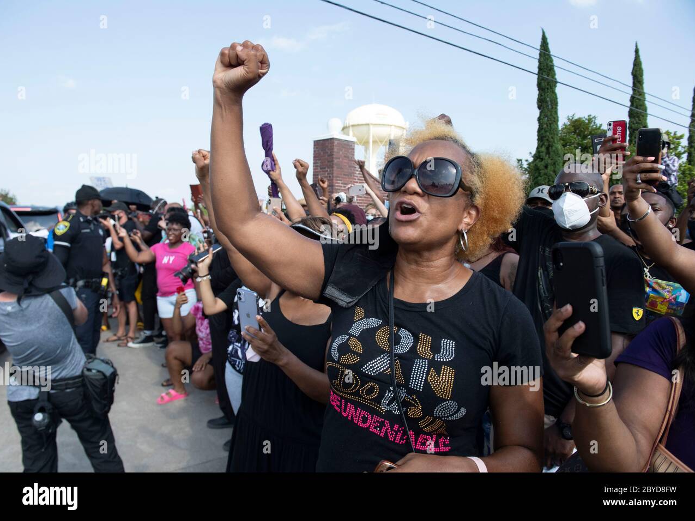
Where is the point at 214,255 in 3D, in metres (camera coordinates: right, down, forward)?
(-1.29, -0.05, 4.79)

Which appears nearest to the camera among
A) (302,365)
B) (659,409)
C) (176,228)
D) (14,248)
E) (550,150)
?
(659,409)

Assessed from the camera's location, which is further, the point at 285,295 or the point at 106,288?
the point at 106,288

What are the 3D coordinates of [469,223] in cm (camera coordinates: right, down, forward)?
(43, -13, 175)

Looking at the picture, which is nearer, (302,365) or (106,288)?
(302,365)

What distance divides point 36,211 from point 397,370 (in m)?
11.1

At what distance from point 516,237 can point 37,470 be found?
348 cm

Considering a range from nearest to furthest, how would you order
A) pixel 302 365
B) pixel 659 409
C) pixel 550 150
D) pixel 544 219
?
pixel 659 409
pixel 302 365
pixel 544 219
pixel 550 150

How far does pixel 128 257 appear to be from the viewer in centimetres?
827

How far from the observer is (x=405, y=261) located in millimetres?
1695

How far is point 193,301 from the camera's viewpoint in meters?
6.10

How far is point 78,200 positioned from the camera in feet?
22.4

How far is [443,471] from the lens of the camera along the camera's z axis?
52.7 inches

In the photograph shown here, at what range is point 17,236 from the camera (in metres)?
3.38

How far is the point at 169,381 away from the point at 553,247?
237 inches

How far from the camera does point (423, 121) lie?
196 cm

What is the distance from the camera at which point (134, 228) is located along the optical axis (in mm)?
8906

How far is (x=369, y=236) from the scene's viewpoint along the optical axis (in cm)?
178

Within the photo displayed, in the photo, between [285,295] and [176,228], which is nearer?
[285,295]

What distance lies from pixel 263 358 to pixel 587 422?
57.3 inches

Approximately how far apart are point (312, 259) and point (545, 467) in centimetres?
164

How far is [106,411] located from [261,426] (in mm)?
1533

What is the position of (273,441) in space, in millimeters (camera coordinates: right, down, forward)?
(-372, 908, 2480)
